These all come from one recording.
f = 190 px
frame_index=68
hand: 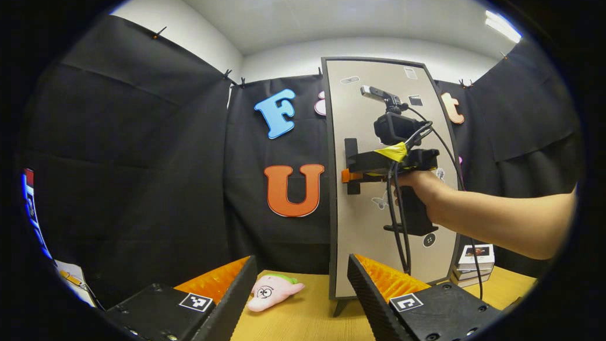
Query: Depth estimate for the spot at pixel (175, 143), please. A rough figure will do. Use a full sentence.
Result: The spot at pixel (175, 143) appears at a camera distance of 688 mm.
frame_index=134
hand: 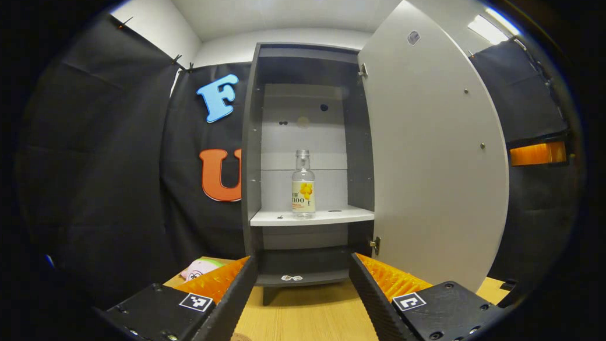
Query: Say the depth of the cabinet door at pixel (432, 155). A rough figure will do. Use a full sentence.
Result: The camera sees the cabinet door at pixel (432, 155) at a depth of 277 mm.
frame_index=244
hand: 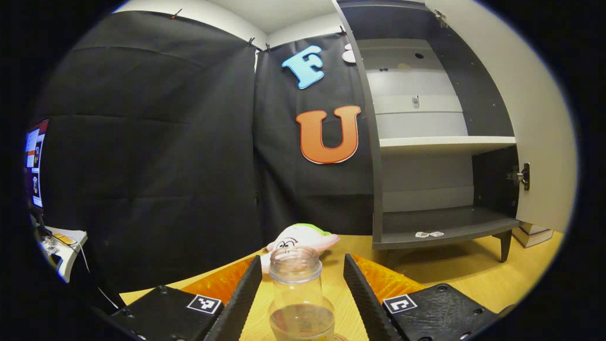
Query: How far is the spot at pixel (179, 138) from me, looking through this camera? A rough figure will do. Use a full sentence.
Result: From the lens, the spot at pixel (179, 138) is about 638 mm away.
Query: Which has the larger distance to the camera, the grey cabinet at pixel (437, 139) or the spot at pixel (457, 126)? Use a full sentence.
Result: Checking the grey cabinet at pixel (437, 139) against the spot at pixel (457, 126), the farther from the camera turns out to be the spot at pixel (457, 126).
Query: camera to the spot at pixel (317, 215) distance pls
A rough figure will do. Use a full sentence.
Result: Relative to the camera, the spot at pixel (317, 215) sits at a depth of 771 mm.
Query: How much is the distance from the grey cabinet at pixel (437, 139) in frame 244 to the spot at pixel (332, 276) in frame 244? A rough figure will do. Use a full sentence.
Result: From the grey cabinet at pixel (437, 139) in frame 244 to the spot at pixel (332, 276) in frame 244 it is 412 mm.
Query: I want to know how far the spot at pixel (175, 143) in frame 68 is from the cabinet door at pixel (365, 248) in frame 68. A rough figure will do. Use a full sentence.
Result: A straight line from the spot at pixel (175, 143) in frame 68 to the cabinet door at pixel (365, 248) in frame 68 would be 859 mm long.
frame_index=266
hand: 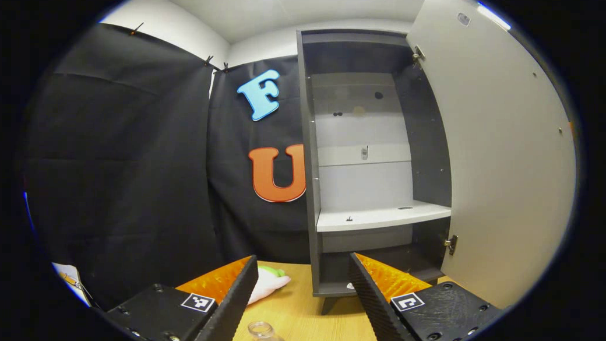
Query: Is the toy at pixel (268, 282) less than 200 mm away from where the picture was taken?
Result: No.
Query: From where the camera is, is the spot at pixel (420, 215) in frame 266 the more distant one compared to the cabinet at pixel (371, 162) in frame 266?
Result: No.
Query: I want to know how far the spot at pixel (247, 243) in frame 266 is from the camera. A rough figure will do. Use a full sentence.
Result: Seen from the camera, the spot at pixel (247, 243) in frame 266 lies at a depth of 854 mm.
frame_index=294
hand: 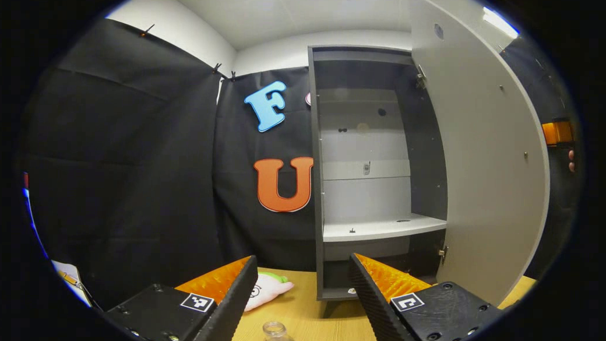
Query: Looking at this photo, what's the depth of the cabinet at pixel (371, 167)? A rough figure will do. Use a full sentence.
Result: The cabinet at pixel (371, 167) lies at roughly 654 mm from the camera.
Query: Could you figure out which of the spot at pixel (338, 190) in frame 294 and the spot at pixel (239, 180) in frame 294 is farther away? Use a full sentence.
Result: In terms of distance to the camera, between the spot at pixel (338, 190) in frame 294 and the spot at pixel (239, 180) in frame 294 the larger belongs to the spot at pixel (239, 180) in frame 294.
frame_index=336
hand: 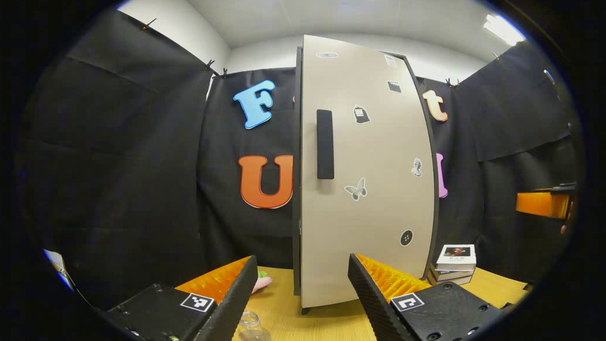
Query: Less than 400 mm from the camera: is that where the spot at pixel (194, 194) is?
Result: No.
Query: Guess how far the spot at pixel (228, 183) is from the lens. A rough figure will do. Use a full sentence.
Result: The spot at pixel (228, 183) appears at a camera distance of 884 mm.
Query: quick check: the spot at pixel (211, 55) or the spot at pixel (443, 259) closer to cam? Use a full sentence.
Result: Looking at the spot at pixel (211, 55) and the spot at pixel (443, 259), the camera sits closer to the spot at pixel (443, 259).
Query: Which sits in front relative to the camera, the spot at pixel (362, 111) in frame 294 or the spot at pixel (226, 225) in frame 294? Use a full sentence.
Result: In the depth comparison of the spot at pixel (362, 111) in frame 294 and the spot at pixel (226, 225) in frame 294, the closer one is the spot at pixel (362, 111) in frame 294.
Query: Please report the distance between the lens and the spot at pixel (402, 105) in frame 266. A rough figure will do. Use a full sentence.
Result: The distance between the lens and the spot at pixel (402, 105) in frame 266 is 600 mm.
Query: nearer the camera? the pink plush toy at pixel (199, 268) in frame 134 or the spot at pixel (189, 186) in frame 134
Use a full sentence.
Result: The pink plush toy at pixel (199, 268) in frame 134 and the spot at pixel (189, 186) in frame 134 differ in depth, and the closer of them is the pink plush toy at pixel (199, 268) in frame 134.
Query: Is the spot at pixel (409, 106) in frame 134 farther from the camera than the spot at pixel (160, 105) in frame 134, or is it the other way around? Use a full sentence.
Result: Of the spot at pixel (409, 106) in frame 134 and the spot at pixel (160, 105) in frame 134, the more remote from the camera is the spot at pixel (160, 105) in frame 134.
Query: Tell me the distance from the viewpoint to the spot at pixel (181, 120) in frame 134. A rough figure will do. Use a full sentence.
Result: The camera sees the spot at pixel (181, 120) in frame 134 at a depth of 850 mm.
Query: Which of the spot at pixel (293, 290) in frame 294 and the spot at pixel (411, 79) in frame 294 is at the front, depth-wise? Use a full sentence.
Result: Comparing the spot at pixel (293, 290) in frame 294 with the spot at pixel (411, 79) in frame 294, the nearer to the camera is the spot at pixel (411, 79) in frame 294.
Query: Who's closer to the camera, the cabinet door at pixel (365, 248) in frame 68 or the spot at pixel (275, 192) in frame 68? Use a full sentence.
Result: Checking the cabinet door at pixel (365, 248) in frame 68 against the spot at pixel (275, 192) in frame 68, the one with less depth is the cabinet door at pixel (365, 248) in frame 68.
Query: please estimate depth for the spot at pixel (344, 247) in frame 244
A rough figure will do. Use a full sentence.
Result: Along the camera's viewing axis, the spot at pixel (344, 247) in frame 244 is 557 mm out.
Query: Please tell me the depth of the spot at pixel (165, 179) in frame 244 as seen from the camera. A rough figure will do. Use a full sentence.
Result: Relative to the camera, the spot at pixel (165, 179) in frame 244 sits at a depth of 595 mm.
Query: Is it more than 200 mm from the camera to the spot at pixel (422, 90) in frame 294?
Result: Yes.
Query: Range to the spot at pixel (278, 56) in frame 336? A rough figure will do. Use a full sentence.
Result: The spot at pixel (278, 56) in frame 336 appears at a camera distance of 1425 mm.
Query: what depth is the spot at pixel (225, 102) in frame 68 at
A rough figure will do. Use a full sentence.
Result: Seen from the camera, the spot at pixel (225, 102) in frame 68 lies at a depth of 977 mm.
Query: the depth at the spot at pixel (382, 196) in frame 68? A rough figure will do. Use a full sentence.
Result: Relative to the camera, the spot at pixel (382, 196) in frame 68 sits at a depth of 426 mm.
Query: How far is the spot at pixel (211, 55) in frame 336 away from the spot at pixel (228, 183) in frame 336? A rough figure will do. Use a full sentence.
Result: In the real scene, the spot at pixel (211, 55) in frame 336 and the spot at pixel (228, 183) in frame 336 are separated by 1473 mm, point to point.
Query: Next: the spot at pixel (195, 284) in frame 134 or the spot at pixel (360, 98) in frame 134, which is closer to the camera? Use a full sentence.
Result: Comparing the spot at pixel (195, 284) in frame 134 and the spot at pixel (360, 98) in frame 134, the smaller distance from the camera belongs to the spot at pixel (195, 284) in frame 134.
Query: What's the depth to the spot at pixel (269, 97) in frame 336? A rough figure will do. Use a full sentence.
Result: The z-distance from the camera to the spot at pixel (269, 97) in frame 336 is 984 mm.
